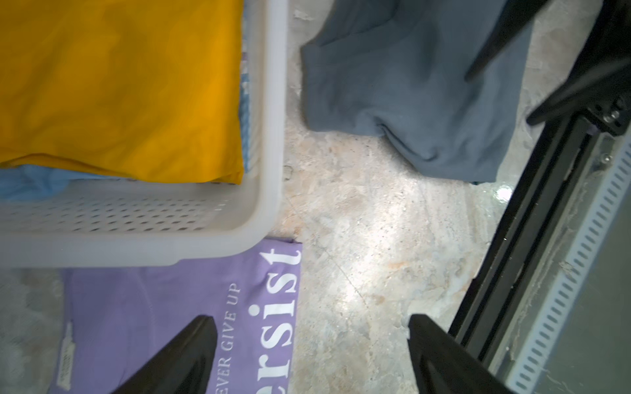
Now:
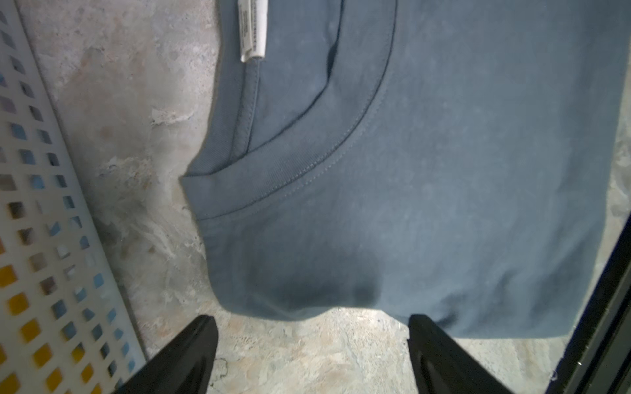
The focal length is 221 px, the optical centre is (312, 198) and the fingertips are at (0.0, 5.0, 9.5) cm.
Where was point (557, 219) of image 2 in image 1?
[492, 116]
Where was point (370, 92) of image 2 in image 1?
[411, 24]
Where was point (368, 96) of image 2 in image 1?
[409, 25]
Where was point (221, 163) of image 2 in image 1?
[328, 40]
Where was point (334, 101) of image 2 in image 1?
[393, 25]
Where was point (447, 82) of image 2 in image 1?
[446, 32]
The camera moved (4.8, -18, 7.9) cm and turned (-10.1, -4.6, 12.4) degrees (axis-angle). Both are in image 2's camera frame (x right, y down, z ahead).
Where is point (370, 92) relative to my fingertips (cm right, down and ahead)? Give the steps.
In image 1: (411, 24)
Lens distortion: small, but non-square pixels can throw off triangulation
Estimated depth: about 11.3 cm
Right of the camera: about 3.0 cm
Down from the camera: about -5.1 cm
Offset = (right, down, depth) - fingertips = (3.0, -5.1, 11.3) - (0.0, 5.0, 9.5) = (3.0, -10.1, 1.8) cm
Between the fingers? no
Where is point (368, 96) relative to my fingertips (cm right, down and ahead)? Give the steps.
In image 1: (409, 25)
Lens distortion: small, but non-square pixels can throw off triangulation
Estimated depth: about 11.4 cm
Right of the camera: about 2.9 cm
Down from the camera: about -5.0 cm
Offset = (right, down, depth) - fingertips = (2.9, -5.0, 11.4) - (0.0, 5.0, 9.5) = (2.9, -10.0, 1.9) cm
Between the fingers? no
